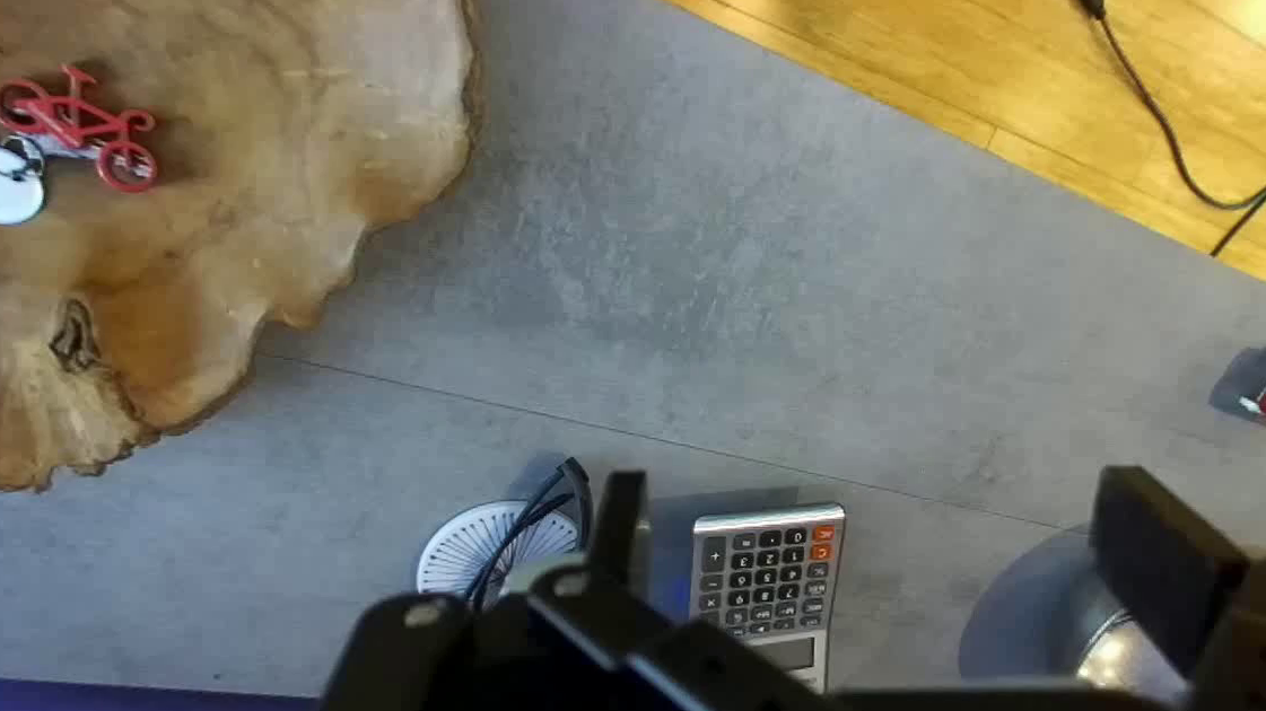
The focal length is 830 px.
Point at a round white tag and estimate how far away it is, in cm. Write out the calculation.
Pixel: (14, 189)
Opposite edges: (14, 154), (14, 224)
Apparent size = 224 - 154 = 70 px
Actual size ≈ 2.8 cm
Distance = focal length · actual size / apparent size = 830 · 2.8 / 70 = 33.2 cm
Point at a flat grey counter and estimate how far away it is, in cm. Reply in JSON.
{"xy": [708, 280], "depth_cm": 46.5}
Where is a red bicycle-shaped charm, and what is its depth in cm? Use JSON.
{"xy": [77, 119], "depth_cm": 33.0}
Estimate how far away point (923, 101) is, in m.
1.293
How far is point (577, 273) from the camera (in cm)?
44.0
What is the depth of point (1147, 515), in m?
0.140
